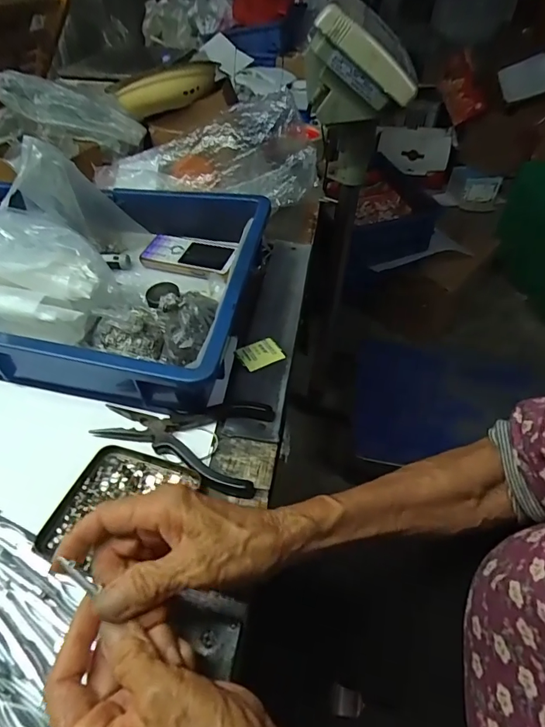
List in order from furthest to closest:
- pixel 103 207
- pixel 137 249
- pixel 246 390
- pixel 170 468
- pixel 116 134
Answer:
pixel 116 134
pixel 137 249
pixel 103 207
pixel 246 390
pixel 170 468

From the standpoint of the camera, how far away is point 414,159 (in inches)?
90.52

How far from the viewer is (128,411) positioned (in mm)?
414

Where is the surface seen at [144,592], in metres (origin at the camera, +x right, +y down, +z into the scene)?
(-0.067, 0.119, 0.237)

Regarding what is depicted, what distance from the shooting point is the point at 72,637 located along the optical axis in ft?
0.753

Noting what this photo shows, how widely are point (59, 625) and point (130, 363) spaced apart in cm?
18.7

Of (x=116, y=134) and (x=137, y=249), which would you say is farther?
(x=116, y=134)

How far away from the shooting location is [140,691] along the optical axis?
20.6 cm

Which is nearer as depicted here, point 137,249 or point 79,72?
point 137,249

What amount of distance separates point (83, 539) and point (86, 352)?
17.4 centimetres

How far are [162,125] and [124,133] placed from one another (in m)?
0.083

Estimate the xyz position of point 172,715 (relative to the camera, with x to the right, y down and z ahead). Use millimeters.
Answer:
(-43, 150, 198)

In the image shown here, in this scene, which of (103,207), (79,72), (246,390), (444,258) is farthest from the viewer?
(444,258)

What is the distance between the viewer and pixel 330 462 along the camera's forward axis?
1167mm

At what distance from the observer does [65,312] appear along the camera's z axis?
1.413 feet

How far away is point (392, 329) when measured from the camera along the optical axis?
1.431 meters

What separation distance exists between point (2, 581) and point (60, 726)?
13.9 centimetres

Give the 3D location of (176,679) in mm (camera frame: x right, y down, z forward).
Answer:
(-43, 142, 208)

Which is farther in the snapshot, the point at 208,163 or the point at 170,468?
the point at 208,163

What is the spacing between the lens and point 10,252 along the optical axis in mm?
413

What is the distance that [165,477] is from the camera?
37.2cm

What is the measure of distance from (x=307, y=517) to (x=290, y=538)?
1.7cm

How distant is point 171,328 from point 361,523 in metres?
0.252
